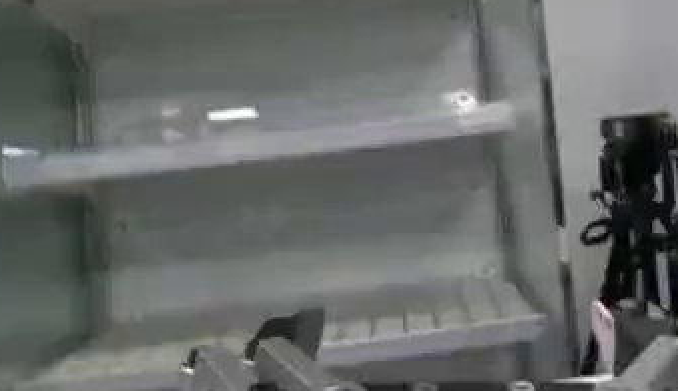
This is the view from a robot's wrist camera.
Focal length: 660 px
the surface at [624, 107]-the surface at [494, 65] closer to camera: The surface at [494, 65]
the surface at [73, 105] depth (from camera): 1.55 meters
the surface at [65, 101] to the surface at [494, 65] straight line: 0.94 meters
the surface at [65, 101] range from camera: 1.52 meters
distance between the surface at [161, 231] and the surface at [624, 107]: 1.20 meters
the surface at [123, 101] distance from viewpoint: 1.57 meters
